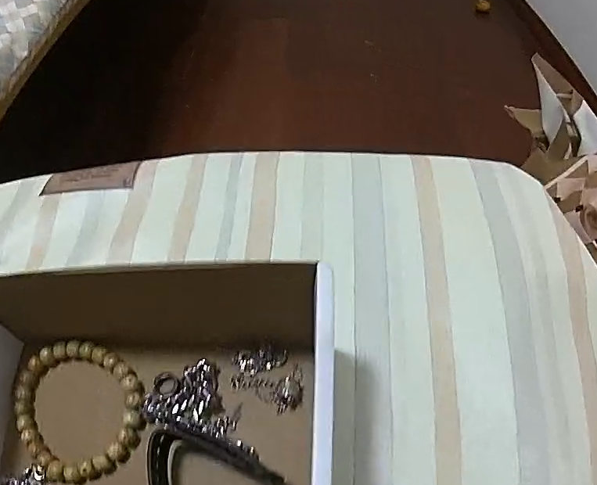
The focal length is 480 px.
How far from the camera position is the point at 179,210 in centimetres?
28.5

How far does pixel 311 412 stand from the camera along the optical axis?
0.678 ft

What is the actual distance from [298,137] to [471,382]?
0.838 metres

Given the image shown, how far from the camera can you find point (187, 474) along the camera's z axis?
0.192 m

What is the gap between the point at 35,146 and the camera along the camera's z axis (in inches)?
41.76

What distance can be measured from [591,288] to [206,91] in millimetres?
1041

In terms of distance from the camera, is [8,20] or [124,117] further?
[124,117]

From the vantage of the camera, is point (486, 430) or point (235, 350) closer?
point (486, 430)

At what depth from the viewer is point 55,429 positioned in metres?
0.207

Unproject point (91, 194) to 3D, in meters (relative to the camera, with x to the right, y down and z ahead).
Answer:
(-0.136, -0.038, 0.301)

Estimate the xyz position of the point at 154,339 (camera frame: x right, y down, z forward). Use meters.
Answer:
(-0.070, 0.045, 0.224)

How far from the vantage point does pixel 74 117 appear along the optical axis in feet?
3.654

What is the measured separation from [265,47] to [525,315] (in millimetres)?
1169

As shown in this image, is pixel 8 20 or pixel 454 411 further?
pixel 8 20

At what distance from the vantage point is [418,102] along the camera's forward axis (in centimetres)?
105.8

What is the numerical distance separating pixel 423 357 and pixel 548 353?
0.067m

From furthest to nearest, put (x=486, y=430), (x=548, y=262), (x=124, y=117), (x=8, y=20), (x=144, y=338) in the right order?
(x=124, y=117) > (x=8, y=20) > (x=548, y=262) > (x=144, y=338) > (x=486, y=430)

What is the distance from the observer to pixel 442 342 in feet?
0.736

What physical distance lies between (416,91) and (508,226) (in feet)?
2.970

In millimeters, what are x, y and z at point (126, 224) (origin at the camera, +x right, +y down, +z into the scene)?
(-104, -14, 283)

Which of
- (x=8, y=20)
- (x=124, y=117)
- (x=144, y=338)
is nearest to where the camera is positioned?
(x=144, y=338)

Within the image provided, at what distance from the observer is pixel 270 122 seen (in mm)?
1029

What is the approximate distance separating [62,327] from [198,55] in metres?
1.165
